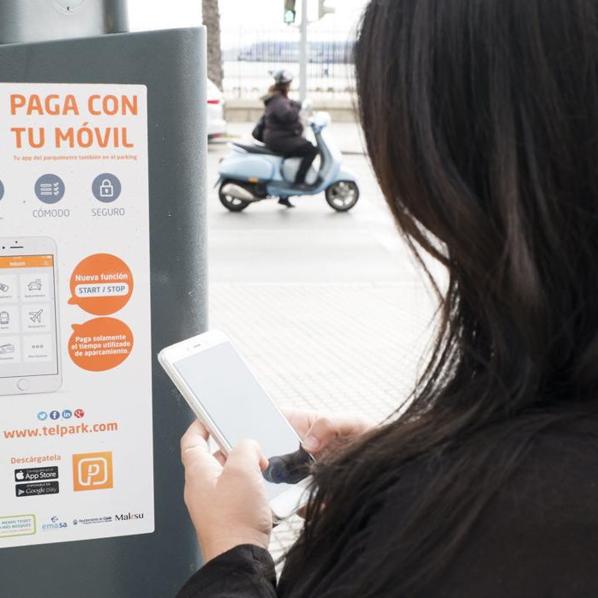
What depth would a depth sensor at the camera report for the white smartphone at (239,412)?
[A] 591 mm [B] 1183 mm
[B]
